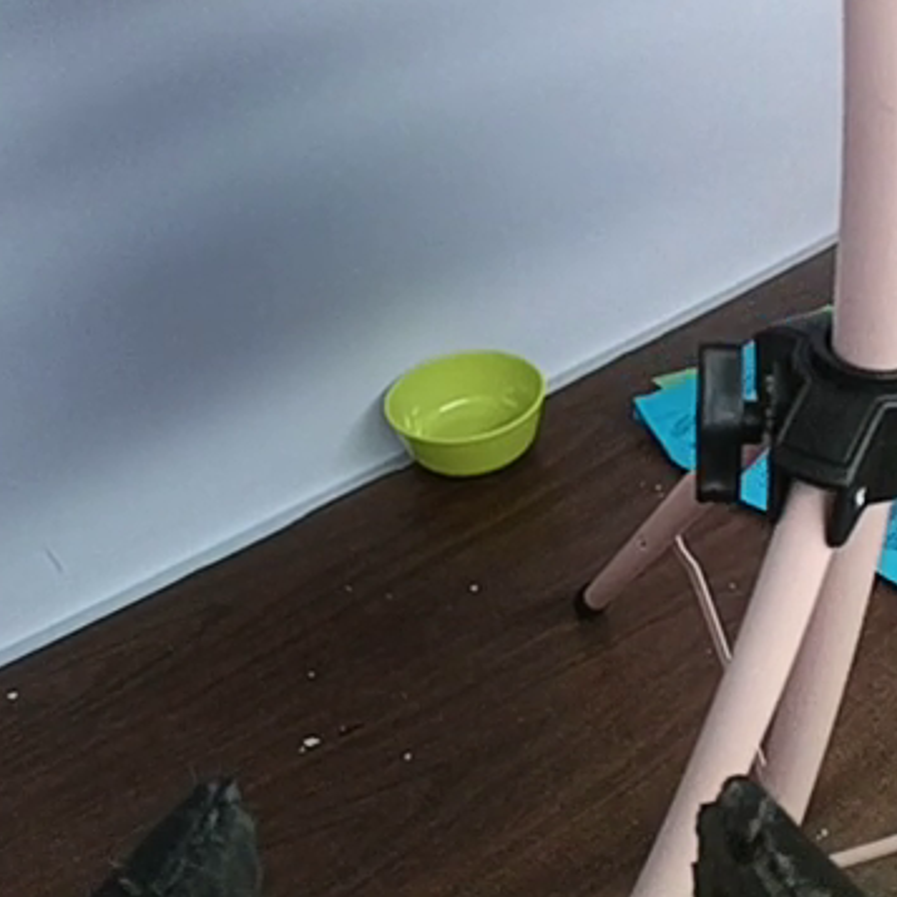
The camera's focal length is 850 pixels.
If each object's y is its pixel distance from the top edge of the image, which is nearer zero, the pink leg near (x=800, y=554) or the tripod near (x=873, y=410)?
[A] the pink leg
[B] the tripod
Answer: [B] the tripod
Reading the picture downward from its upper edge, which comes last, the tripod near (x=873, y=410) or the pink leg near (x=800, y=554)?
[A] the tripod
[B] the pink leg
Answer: [B] the pink leg
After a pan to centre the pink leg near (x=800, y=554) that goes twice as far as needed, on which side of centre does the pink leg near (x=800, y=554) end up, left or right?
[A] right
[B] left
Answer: [B] left
